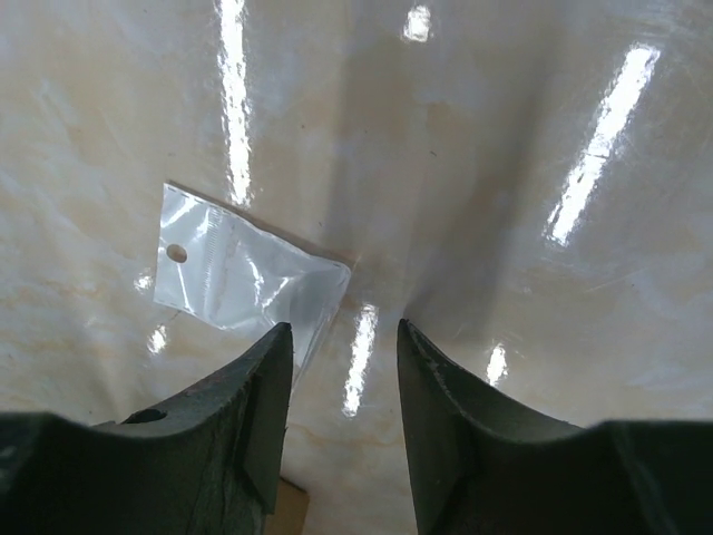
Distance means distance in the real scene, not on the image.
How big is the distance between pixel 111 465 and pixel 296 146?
100 mm

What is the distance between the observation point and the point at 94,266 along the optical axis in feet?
0.592

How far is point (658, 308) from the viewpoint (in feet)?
0.399

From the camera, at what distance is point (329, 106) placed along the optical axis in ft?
0.376

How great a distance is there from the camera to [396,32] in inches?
3.95

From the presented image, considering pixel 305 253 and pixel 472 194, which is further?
pixel 305 253

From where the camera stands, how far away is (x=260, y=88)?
0.117 meters

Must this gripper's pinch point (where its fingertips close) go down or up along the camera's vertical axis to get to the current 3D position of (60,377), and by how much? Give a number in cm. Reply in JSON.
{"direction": "down", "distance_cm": 4.0}

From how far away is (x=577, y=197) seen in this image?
0.362 feet

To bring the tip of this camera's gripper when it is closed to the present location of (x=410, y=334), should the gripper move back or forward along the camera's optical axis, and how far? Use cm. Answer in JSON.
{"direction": "back", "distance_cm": 2.0}

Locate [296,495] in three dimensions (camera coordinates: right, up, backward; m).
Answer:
(-0.033, -0.124, -0.240)

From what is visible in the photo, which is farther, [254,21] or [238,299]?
[238,299]

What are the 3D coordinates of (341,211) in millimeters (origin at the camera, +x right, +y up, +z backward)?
(-5, 18, -132)

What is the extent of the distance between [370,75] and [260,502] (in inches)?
4.02

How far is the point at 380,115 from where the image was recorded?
0.112 meters

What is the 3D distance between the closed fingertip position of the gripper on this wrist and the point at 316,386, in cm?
4.7

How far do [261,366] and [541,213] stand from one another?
0.082 m

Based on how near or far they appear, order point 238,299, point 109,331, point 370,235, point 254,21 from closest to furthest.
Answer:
point 254,21, point 370,235, point 238,299, point 109,331

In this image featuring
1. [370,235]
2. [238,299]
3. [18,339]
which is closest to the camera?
[370,235]

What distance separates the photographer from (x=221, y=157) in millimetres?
133

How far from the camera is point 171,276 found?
0.171 metres

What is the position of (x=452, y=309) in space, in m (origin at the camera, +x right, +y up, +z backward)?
(0.031, -0.012, -0.142)

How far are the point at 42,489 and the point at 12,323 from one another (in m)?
0.251

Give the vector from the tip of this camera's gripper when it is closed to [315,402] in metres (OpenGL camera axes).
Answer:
(-0.014, -0.038, -0.043)

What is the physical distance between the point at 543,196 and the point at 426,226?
0.106ft

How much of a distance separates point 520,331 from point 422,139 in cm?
6.9

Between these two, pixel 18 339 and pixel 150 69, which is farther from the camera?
pixel 18 339
